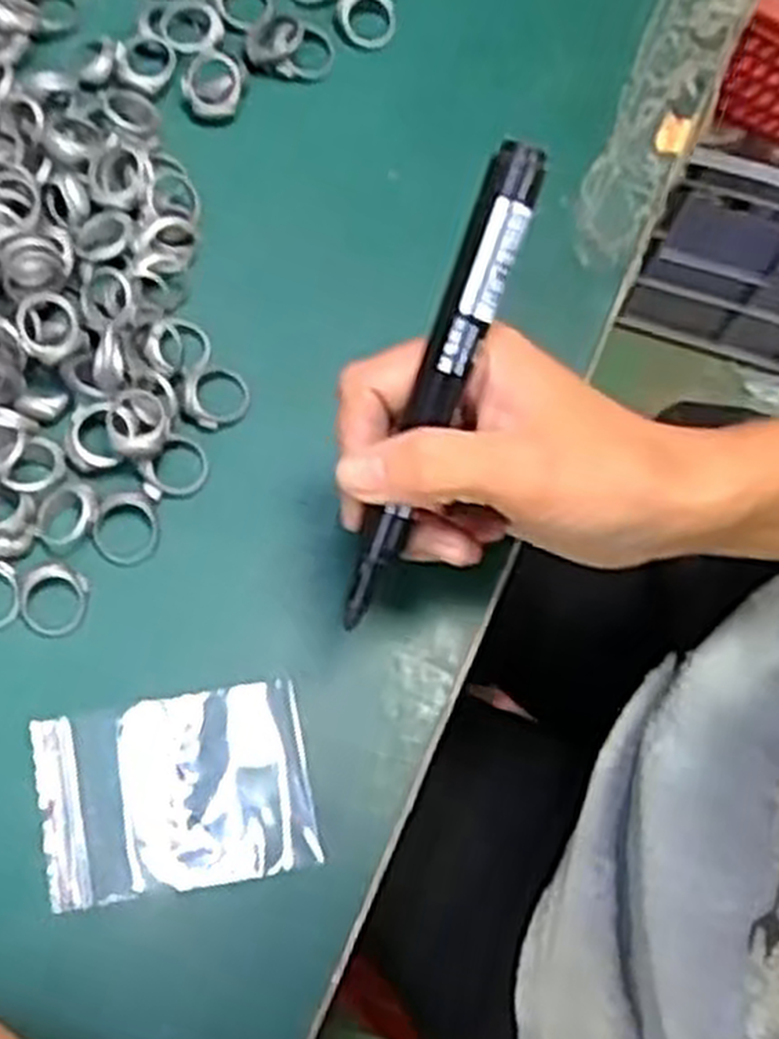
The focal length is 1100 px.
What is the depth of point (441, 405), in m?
0.302
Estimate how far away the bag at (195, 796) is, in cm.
35.0
